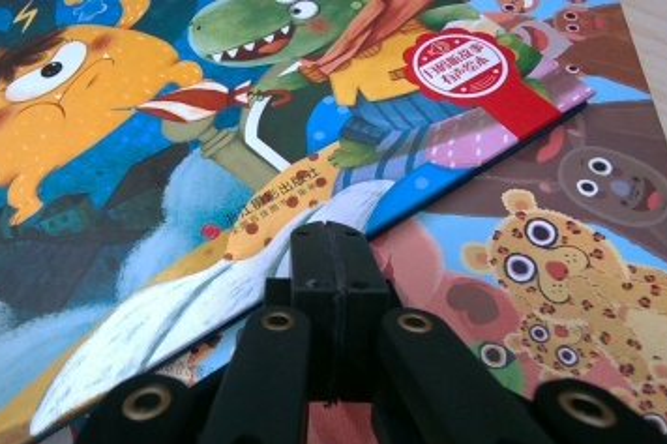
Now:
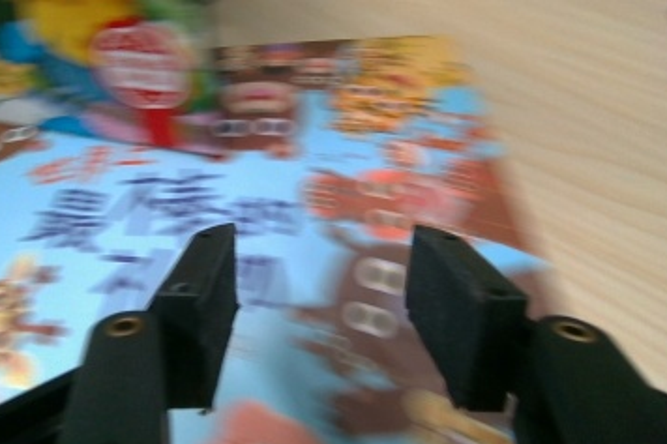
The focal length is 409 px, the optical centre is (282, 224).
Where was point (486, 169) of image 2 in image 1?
[599, 17]
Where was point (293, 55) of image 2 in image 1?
out of view
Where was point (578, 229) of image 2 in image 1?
out of view
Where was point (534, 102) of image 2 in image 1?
out of view
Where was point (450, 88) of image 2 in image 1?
out of view
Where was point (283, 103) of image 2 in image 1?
out of view
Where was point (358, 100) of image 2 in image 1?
out of view
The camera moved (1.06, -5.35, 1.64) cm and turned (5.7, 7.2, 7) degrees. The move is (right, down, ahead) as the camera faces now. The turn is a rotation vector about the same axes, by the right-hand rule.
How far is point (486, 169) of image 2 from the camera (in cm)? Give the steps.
In image 1: (599, 17)
Lens distortion: small
With the camera's turn undone = (599, 17) rotated by (-5.7, -7.2, -7) degrees = (491, 50)
Parallax in y = 50 - 169 = -119 px
Pixels from centre = 50 - 224 = -174 px
Depth = (focal length * move down - pixels from centre * move ahead) / parallax = (409 * (-5.35) - (-174) * 1.64) / (-119) = (-2188.15 - (-285.36)) / (-119) = -1902.79 / (-119) = 16.0 cm
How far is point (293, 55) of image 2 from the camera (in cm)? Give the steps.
In image 1: out of view, so can't triangulate
Depth by eye ≈ 20.6 cm
